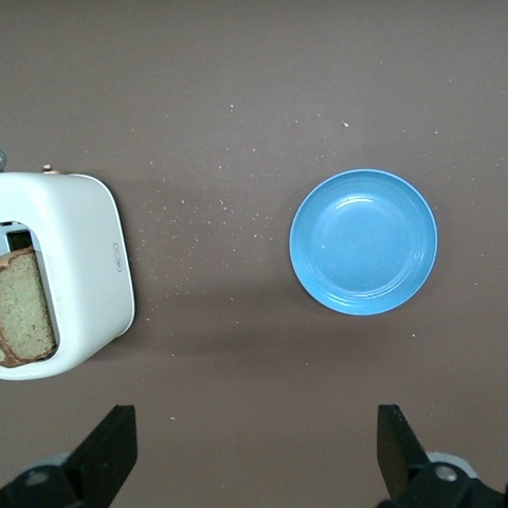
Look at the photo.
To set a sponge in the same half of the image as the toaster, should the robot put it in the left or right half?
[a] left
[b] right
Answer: [a] left
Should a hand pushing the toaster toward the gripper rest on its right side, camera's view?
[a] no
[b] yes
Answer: [a] no
